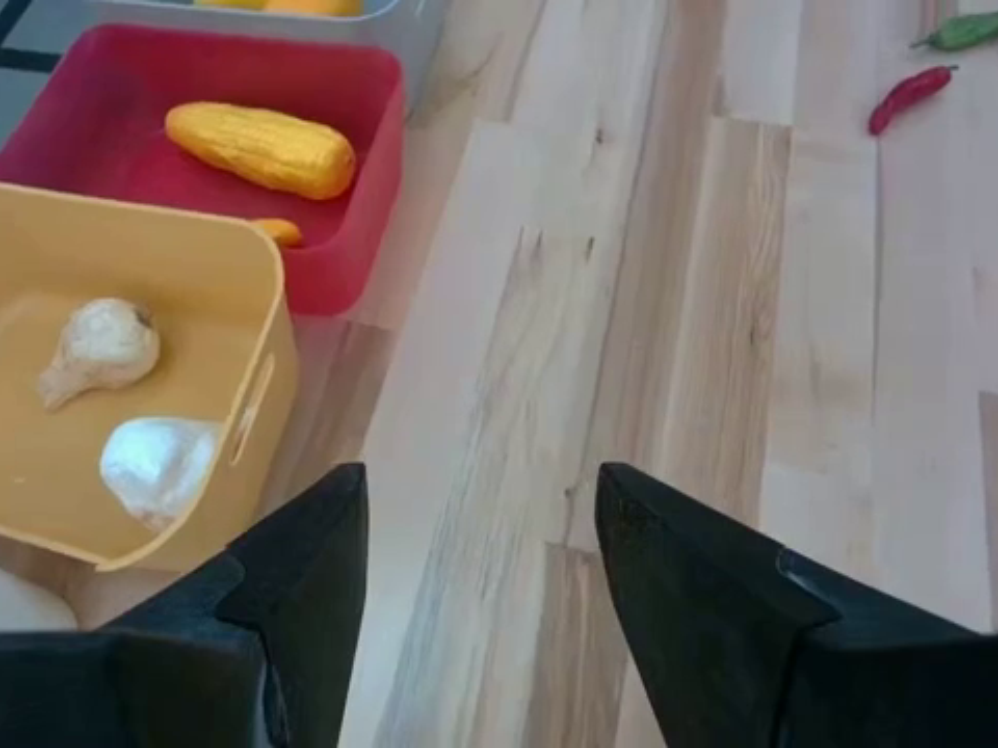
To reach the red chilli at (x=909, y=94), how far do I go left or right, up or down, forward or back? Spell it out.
right: twenty-six centimetres, then up: eight centimetres, then forward: thirty centimetres

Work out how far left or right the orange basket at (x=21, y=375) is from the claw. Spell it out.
left: twenty-two centimetres

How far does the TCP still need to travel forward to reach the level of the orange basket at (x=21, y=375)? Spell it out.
twenty-three centimetres

